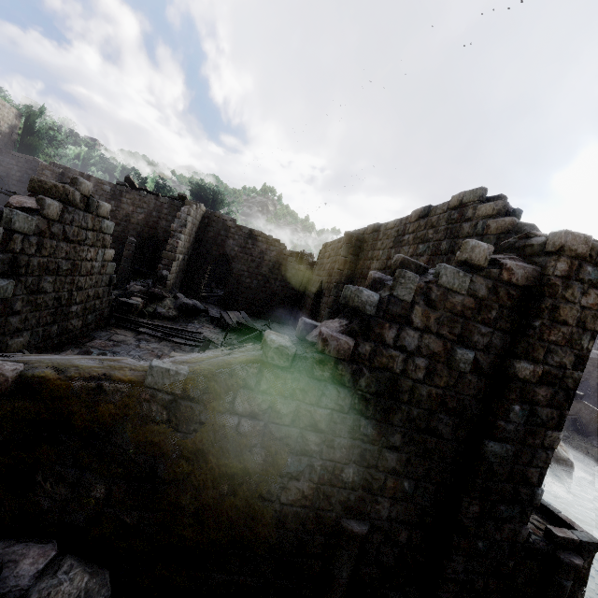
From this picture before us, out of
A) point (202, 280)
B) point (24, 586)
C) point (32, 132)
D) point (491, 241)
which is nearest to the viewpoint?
point (24, 586)

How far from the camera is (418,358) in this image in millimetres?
4969

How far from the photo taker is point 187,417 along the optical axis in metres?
4.41

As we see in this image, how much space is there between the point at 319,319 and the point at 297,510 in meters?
13.1

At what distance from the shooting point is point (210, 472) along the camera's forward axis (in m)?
4.52

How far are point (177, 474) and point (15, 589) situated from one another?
6.70 feet

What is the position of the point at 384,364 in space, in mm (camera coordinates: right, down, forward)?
(1398, 1077, 4891)

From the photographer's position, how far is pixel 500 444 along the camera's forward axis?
5.01m

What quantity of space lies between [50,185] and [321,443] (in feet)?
24.5

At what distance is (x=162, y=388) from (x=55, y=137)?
145ft

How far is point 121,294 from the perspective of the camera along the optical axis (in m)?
15.4

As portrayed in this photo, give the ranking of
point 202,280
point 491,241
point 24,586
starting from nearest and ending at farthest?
point 24,586 < point 491,241 < point 202,280

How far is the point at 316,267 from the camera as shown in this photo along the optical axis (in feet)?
72.6

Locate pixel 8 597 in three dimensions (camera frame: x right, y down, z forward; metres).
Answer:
(-3.48, 3.58, 3.59)

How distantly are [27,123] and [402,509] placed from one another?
45.5 metres

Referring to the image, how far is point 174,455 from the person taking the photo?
4.41m

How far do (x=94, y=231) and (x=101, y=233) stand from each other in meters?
0.40

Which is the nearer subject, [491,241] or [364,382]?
[364,382]

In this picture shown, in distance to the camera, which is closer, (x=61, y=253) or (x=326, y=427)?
(x=326, y=427)

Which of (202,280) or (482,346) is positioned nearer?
(482,346)

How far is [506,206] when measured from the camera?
667 cm

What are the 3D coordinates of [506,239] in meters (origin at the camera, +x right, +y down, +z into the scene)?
(4.36, -1.24, 6.27)

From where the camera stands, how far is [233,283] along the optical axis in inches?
930
